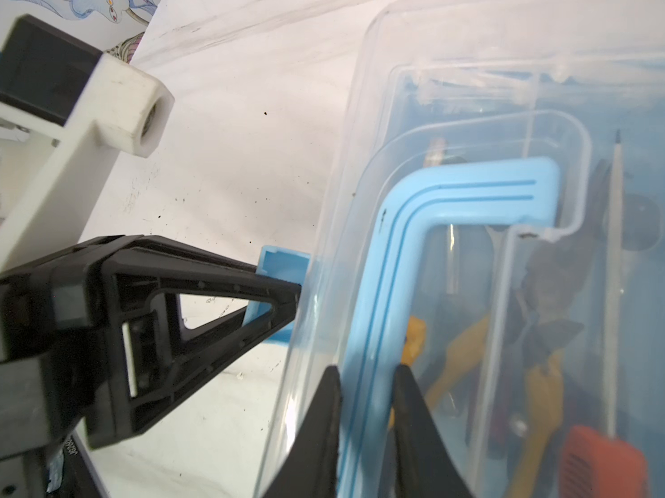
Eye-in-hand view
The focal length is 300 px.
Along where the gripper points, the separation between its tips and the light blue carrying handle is 0.02 meters.
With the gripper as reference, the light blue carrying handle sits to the right.
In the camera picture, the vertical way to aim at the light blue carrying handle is up.
